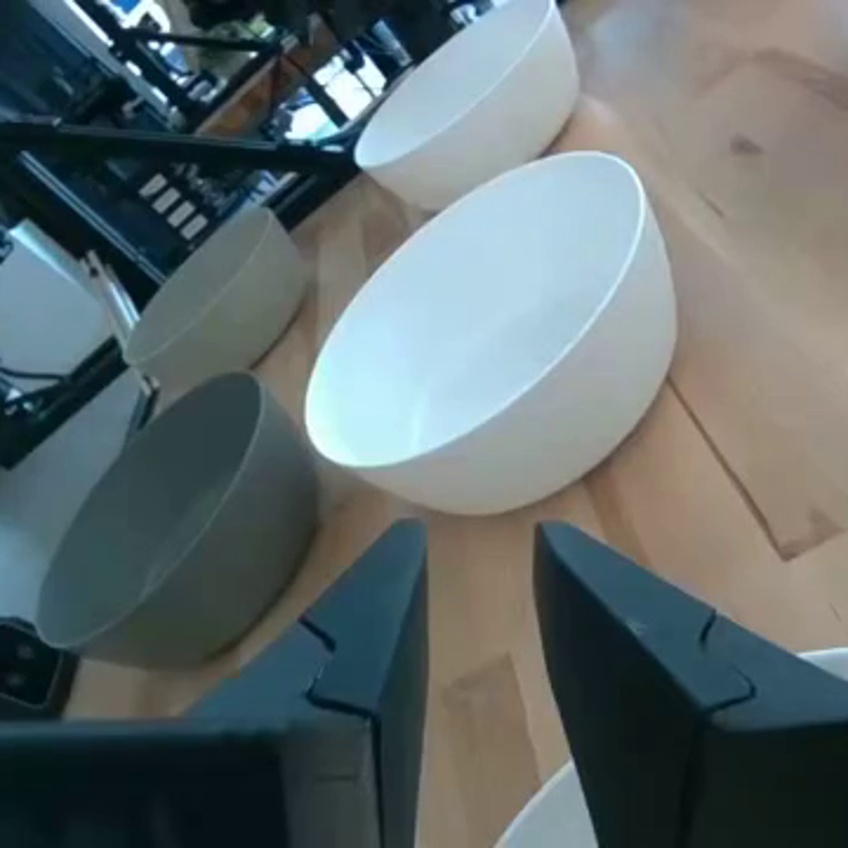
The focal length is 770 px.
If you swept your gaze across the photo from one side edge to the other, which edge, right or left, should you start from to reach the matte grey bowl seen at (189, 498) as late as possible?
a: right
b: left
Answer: a
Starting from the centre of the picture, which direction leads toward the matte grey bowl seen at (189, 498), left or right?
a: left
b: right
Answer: a
